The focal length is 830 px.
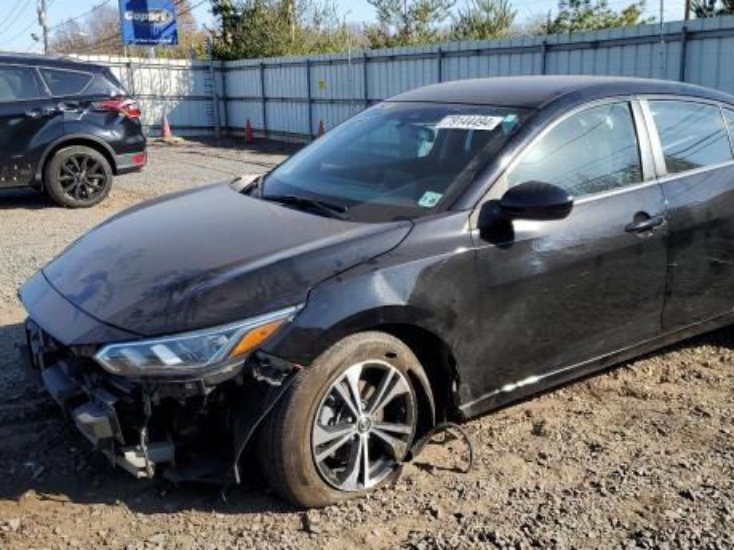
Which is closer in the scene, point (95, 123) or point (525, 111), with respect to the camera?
point (525, 111)

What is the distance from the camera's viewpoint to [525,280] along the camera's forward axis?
366 cm

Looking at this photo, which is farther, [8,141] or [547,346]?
[8,141]

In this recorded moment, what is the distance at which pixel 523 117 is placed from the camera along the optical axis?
392 cm

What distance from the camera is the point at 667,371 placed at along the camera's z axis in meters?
4.71

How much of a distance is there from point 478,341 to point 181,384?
1.29 m

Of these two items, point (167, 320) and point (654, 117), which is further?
point (654, 117)

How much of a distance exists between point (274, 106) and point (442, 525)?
21.1 m

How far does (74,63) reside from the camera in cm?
1077

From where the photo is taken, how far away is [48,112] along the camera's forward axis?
10251 millimetres

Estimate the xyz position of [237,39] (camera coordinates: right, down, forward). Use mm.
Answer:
(-4238, -7759, 27880)

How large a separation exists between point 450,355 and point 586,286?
32.3 inches

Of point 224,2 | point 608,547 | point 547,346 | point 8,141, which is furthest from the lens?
point 224,2

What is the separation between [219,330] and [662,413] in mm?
2388

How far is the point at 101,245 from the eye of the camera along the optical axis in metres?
3.91

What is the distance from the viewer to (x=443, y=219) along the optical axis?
3.53 metres

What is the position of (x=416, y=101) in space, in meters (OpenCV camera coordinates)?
(0.28, -0.96, 4.61)

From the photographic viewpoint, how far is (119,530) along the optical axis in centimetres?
321

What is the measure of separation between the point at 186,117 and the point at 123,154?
14.7 m

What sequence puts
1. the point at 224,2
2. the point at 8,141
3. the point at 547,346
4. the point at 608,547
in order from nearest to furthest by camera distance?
the point at 608,547, the point at 547,346, the point at 8,141, the point at 224,2

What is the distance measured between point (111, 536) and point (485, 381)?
1.64m

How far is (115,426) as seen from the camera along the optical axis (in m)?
3.05

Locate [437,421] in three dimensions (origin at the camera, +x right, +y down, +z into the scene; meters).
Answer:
(0.31, 0.65, 3.66)
